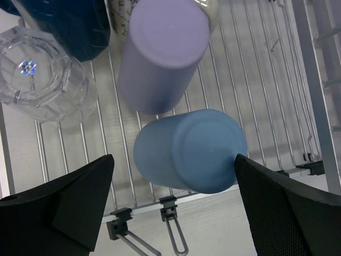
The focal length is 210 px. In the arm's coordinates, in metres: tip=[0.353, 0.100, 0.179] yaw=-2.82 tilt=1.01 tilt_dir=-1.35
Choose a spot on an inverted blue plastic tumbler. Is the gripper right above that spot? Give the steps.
Inverted blue plastic tumbler: at (189, 149)
Where the gripper would land: (172, 156)
Error right in the image ~ 0.010 m
Error up in the image ~ 0.005 m
Image right, in the arm's axes = (cos(yaw), sin(yaw)) = (cos(-2.82), sin(-2.82)) = (-0.949, -0.316)
Image up, in the arm's axes = (-sin(yaw), cos(yaw)) = (0.316, -0.949)
Move = error right * image right + error up * image up = 0.010 * (-0.949, -0.316) + 0.005 * (0.316, -0.949) = (-0.008, -0.008) m
Goal = tip + move = (0.353, 0.100) + (-0.008, -0.008) = (0.345, 0.092) m
Distance to move = sqrt((-0.008)**2 + (-0.008)**2) = 0.011 m
Lined up (within 0.02 m)? 0.011 < 0.02, so yes
